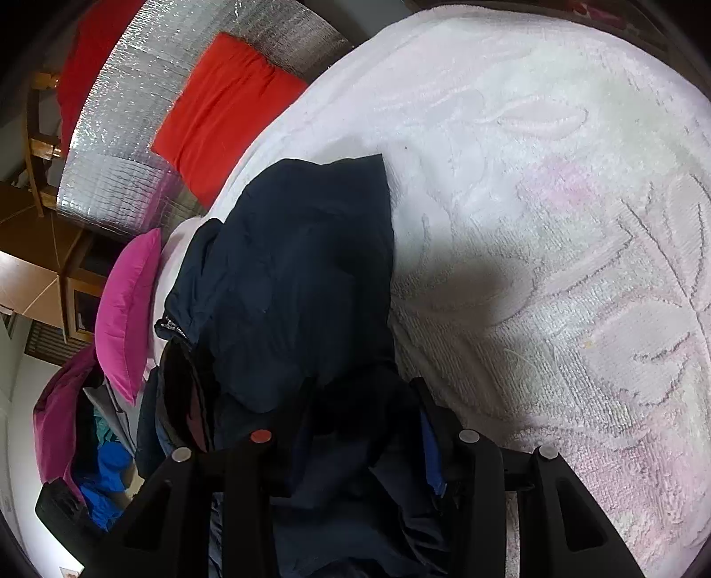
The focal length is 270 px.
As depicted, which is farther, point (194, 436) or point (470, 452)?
point (194, 436)

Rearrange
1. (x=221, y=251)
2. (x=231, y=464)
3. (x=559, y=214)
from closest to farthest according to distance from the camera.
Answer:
(x=231, y=464), (x=559, y=214), (x=221, y=251)

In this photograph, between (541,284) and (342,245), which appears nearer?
(541,284)

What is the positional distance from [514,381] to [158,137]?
3.043 feet

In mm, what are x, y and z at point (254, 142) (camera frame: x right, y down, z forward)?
(-192, -313, 402)

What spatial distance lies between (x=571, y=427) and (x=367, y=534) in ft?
0.30

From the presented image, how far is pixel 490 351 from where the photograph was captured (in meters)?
0.10

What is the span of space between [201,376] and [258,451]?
0.14 m

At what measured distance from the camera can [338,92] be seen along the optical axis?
26.0cm

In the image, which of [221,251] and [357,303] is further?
[221,251]

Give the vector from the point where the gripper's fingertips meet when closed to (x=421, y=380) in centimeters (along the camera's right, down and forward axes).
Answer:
(2.4, -0.9, -2.0)

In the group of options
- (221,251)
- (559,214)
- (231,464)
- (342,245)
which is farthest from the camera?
(221,251)

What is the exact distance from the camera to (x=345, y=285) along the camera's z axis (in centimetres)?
12.4

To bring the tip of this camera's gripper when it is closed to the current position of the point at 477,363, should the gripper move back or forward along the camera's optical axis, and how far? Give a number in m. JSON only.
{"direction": "back", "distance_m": 0.022}

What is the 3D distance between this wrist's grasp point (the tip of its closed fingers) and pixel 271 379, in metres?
0.05

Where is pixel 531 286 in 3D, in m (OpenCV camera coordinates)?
(0.070, -0.011, 0.096)

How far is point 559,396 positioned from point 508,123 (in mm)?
141

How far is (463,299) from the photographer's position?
117 millimetres

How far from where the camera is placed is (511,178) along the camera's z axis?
10.5 cm

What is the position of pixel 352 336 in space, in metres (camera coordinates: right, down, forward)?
(-0.003, 0.010, 0.120)

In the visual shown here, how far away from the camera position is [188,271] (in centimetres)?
26.8

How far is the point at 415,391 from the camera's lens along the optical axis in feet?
0.35

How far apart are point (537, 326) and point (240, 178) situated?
48.2 cm

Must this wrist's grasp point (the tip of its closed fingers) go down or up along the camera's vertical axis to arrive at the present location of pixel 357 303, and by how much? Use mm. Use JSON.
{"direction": "up", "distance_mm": 41}

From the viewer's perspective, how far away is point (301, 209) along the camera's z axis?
0.493 feet

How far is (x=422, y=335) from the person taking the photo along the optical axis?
0.13 m

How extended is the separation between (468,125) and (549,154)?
0.185 feet
